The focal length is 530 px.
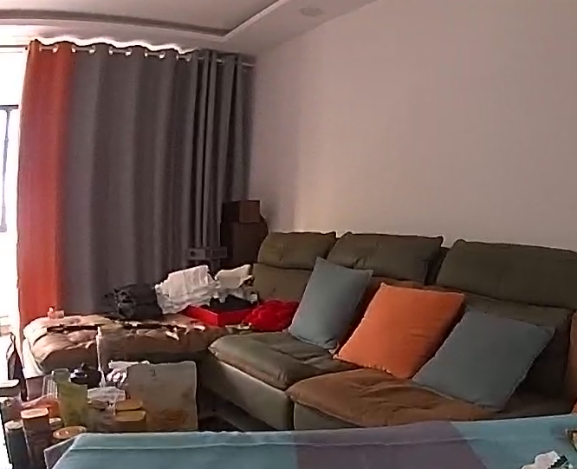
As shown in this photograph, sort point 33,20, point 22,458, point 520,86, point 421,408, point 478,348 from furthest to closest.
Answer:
point 33,20 > point 520,86 > point 478,348 > point 421,408 > point 22,458

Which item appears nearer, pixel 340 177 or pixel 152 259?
pixel 340 177

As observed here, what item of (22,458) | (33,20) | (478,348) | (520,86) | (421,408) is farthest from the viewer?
(33,20)

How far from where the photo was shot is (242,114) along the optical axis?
13.979 ft

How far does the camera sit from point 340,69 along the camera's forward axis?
3.33 meters

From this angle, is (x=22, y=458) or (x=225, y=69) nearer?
(x=22, y=458)

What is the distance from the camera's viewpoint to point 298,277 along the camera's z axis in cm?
295.3

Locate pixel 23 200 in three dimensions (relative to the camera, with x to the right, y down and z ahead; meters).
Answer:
(-1.851, -0.324, 3.413)

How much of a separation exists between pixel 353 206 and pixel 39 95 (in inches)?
92.79

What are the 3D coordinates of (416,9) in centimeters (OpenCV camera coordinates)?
(65.9, -130.4, 277.8)

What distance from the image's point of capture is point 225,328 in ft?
8.77

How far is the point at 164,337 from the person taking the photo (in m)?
2.41

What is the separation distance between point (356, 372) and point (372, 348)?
165 mm

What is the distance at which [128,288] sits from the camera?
322.1 centimetres

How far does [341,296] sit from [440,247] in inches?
19.93

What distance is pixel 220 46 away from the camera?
13.200 ft

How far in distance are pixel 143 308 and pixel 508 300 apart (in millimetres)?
2084

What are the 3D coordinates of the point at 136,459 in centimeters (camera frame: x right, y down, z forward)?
(-14.3, 19.3, 43.5)

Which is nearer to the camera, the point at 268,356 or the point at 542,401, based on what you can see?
the point at 542,401

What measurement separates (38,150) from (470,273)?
2.96m

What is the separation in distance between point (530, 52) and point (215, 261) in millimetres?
2565

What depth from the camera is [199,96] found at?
407.7cm

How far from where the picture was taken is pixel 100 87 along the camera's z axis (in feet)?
12.07
